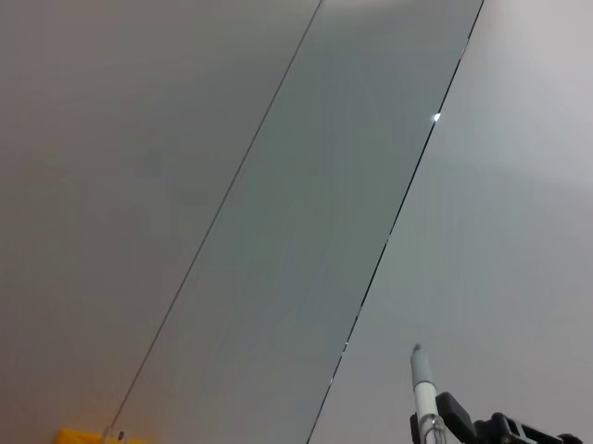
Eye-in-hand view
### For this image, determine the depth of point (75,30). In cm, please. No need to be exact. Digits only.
40

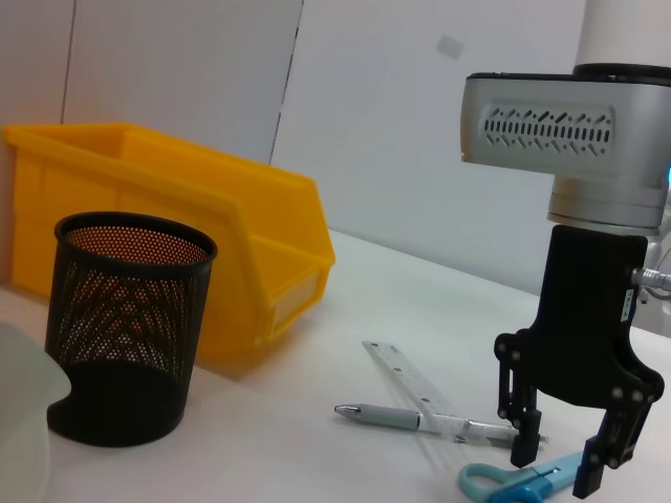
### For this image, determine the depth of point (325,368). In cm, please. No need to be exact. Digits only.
48

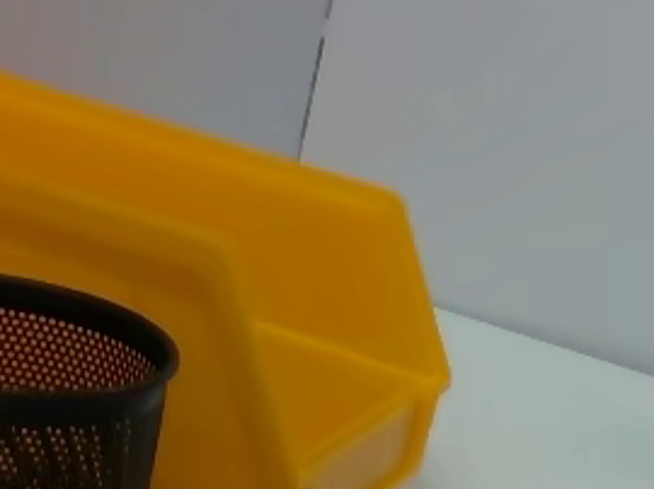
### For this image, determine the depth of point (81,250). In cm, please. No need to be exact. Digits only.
42

